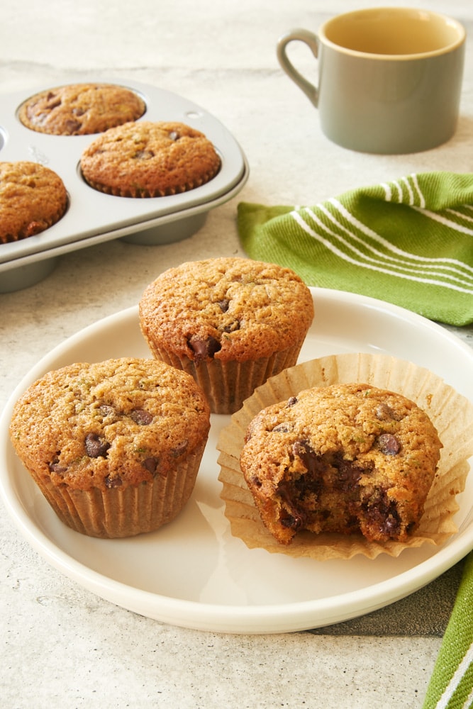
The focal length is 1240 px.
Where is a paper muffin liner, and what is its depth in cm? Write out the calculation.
Location: (124, 501)
Endpoints: (57, 515), (192, 488)
Span in pixels = sqrt((192 - 57)^2 + (515 - 488)^2) = 138 px
Actual span ≈ 5.2 cm
Distance = focal length * actual span / span in pixels = 1240 * 5.2 / 138 = 46.7 cm
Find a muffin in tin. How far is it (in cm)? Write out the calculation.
Location: (149, 160)
Endpoints: (80, 163), (218, 156)
Span in pixels = sqrt((218 - 80)^2 + (163 - 156)^2) = 138 px
Actual span ≈ 7.1 cm
Distance = focal length * actual span / span in pixels = 1240 * 7.1 / 138 = 63.8 cm
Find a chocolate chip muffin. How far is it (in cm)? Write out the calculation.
Location: (342, 464)
Endpoints: (241, 466), (438, 459)
Span in pixels = sqrt((438 - 241)^2 + (466 - 459)^2) = 197 px
Actual span ≈ 7.3 cm
Distance = focal length * actual span / span in pixels = 1240 * 7.3 / 197 = 45.9 cm
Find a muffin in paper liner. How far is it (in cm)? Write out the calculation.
Location: (112, 442)
Endpoints: (10, 434), (203, 451)
Span in pixels = sqrt((203 - 10)^2 + (451 - 434)^2) = 194 px
Actual span ≈ 7.3 cm
Distance = focal length * actual span / span in pixels = 1240 * 7.3 / 194 = 46.7 cm
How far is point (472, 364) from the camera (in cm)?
52.5
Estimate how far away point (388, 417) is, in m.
0.467
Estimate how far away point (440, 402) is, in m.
0.495
